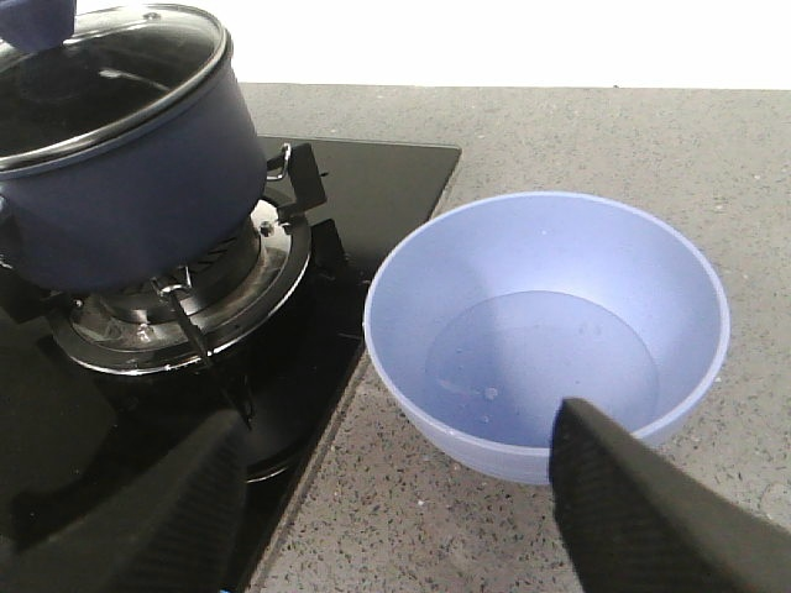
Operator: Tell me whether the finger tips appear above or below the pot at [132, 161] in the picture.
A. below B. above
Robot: A
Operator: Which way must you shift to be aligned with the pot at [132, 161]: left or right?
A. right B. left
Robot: B
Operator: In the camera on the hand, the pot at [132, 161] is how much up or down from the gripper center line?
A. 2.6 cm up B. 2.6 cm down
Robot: A
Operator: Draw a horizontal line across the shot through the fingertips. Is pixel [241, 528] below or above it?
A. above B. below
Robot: B
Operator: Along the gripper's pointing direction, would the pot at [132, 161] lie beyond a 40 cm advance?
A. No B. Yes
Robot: A
